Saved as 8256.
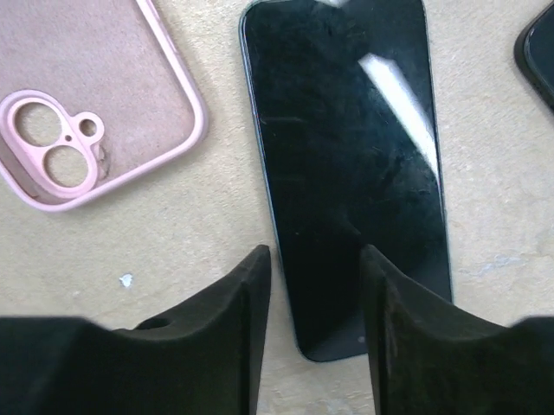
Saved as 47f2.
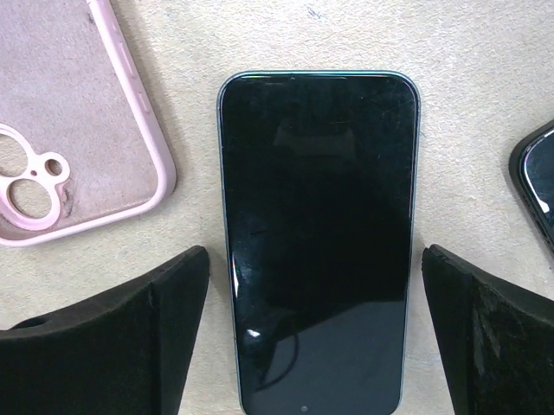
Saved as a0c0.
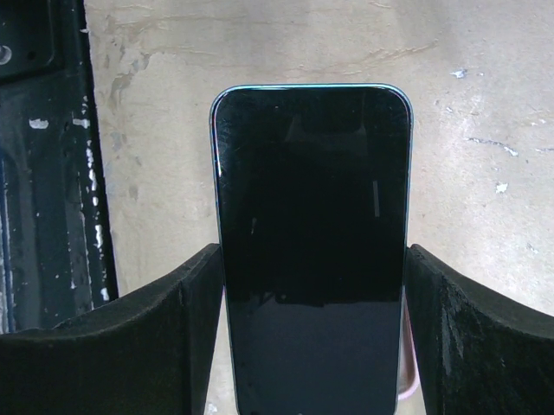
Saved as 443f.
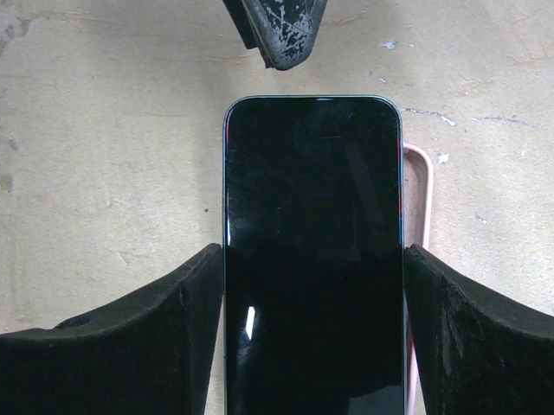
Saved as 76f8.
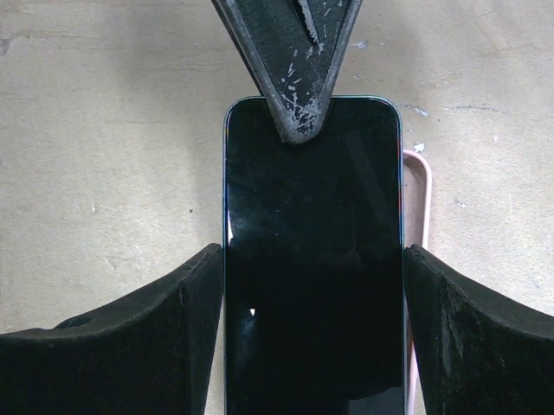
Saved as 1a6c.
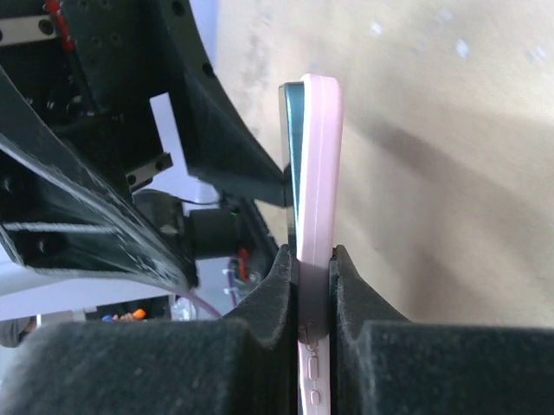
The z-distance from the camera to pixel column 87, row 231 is 160 mm.
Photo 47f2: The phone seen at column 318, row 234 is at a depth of 143 mm.
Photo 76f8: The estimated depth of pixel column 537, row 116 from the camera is 197 mm.
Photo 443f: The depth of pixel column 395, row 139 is 143 mm.
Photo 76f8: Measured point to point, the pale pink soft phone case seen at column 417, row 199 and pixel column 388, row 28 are 106 mm apart.
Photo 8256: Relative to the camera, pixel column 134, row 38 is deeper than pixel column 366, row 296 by 26 mm.
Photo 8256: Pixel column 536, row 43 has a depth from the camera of 138 mm.
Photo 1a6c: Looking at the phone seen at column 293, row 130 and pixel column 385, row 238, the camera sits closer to the phone seen at column 293, row 130.
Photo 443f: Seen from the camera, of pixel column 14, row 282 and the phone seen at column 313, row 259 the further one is pixel column 14, row 282.
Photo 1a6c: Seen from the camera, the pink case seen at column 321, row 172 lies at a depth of 115 mm.
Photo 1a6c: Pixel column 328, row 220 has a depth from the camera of 118 mm.
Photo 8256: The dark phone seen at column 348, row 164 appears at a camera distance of 148 mm.
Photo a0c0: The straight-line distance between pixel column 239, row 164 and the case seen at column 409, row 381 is 146 mm.
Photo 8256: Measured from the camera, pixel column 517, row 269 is 160 mm away.
